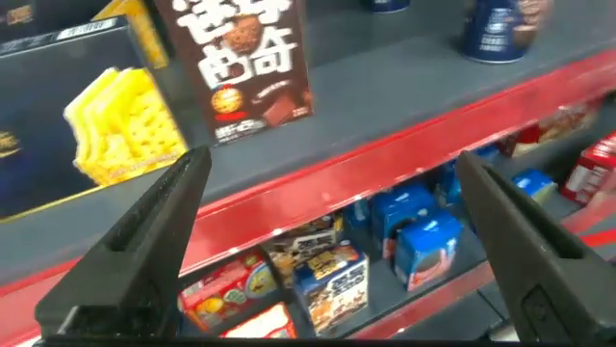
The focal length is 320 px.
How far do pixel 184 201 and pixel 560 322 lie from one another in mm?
103

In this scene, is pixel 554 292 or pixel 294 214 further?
pixel 294 214

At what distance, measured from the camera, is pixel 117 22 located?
0.627 feet

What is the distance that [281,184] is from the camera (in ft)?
0.77

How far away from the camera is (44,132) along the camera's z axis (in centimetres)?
20.3

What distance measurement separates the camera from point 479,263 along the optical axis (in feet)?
1.86

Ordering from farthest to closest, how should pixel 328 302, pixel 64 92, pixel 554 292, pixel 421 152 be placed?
pixel 328 302 > pixel 421 152 > pixel 64 92 > pixel 554 292

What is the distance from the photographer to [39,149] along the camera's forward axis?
0.683ft

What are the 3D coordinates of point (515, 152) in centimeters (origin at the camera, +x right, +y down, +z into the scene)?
(48.1, -5.7, 73.4)

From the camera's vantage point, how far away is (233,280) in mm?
500

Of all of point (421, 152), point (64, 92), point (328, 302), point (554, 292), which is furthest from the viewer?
point (328, 302)

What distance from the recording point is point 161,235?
0.274 ft

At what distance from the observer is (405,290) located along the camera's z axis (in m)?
0.55

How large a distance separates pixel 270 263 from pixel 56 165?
1.198ft

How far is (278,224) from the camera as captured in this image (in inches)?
9.57

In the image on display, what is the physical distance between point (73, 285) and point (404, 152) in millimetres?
239

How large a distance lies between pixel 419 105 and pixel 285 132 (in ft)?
0.40

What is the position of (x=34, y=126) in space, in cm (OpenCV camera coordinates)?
(-17.2, -3.2, 19.9)

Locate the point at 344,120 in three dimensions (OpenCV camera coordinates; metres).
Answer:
(0.031, -0.050, 0.277)

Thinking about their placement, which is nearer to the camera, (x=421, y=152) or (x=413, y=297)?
(x=421, y=152)

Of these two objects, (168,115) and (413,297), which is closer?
(168,115)

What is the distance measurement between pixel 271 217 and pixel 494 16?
276 mm

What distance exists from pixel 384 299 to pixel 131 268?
53.1 cm
